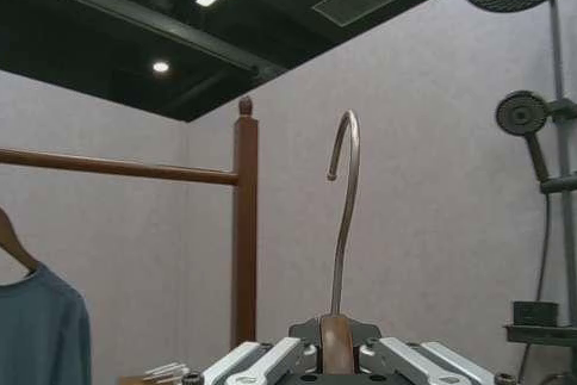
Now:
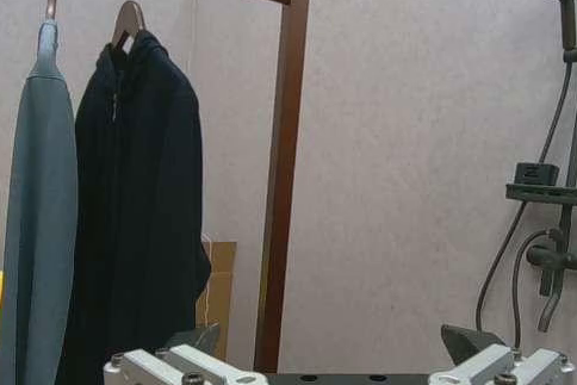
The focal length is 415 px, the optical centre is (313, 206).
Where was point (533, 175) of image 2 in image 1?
[532, 315]
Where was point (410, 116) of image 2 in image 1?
[397, 250]
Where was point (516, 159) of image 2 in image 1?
[512, 295]
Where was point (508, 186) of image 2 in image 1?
[507, 328]
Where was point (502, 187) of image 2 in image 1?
[501, 329]
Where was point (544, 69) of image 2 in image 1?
[522, 200]
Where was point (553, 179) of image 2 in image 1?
[554, 317]
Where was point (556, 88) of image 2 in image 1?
[539, 219]
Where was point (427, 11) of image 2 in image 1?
[399, 148]
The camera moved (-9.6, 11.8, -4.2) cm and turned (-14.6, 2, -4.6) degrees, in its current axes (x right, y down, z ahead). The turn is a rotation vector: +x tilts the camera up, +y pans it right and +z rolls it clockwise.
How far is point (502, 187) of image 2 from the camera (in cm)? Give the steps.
In image 1: (501, 329)
Lens distortion: small
Corrected for the turn = (501, 329) rotated by (14.6, -2, 4.6) degrees = (470, 232)
Parallax in y = 232 - 187 = 45 px
Pixels from centre = 232 - 206 = 26 px
Depth = (focal length · move down - pixels from centre · move ahead) / parallax = (415 · 11.8 - 26 · (-4.2)) / 45 = (4897 - (-109.2)) / 45 = 5006.2 / 45 = 111.2 cm
